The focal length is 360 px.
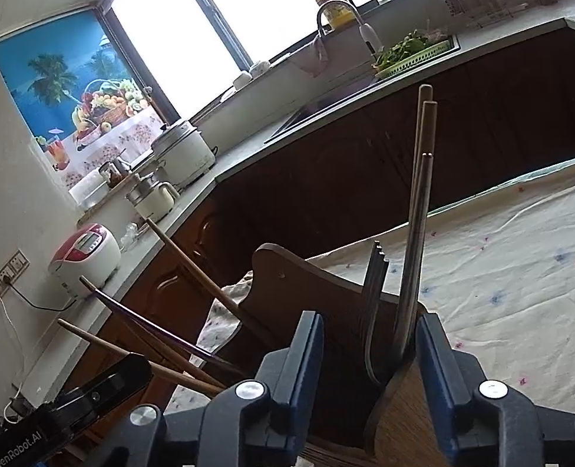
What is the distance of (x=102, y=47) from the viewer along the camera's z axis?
196.6cm

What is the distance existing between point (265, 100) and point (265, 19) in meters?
0.484

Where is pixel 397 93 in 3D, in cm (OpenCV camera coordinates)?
(33.2, -44.0, 103.8)

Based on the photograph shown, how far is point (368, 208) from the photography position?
4.445 ft

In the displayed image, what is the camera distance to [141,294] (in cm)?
113.7

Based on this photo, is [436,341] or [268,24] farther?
[268,24]

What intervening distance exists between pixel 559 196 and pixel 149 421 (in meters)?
0.412

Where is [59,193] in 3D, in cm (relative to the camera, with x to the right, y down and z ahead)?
(-112.2, -18.1, 149.7)

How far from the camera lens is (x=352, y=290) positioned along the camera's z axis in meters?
0.166

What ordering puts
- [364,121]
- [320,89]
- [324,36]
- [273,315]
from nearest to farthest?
[273,315] → [364,121] → [324,36] → [320,89]

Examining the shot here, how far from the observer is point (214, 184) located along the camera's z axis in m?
1.517

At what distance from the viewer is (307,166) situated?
4.357ft

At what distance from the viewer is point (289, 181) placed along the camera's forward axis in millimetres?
1398

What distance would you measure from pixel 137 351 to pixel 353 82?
4.451 ft

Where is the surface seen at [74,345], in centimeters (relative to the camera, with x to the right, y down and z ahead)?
(-65.7, 32.7, 91.8)

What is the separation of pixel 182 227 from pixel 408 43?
1.055 metres

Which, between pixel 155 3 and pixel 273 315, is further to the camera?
pixel 155 3

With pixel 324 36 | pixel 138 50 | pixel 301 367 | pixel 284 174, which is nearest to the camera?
pixel 301 367

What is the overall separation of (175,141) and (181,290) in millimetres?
857

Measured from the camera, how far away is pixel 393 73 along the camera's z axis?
1104mm

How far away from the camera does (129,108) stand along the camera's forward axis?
2078mm

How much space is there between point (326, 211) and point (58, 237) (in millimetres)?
1236
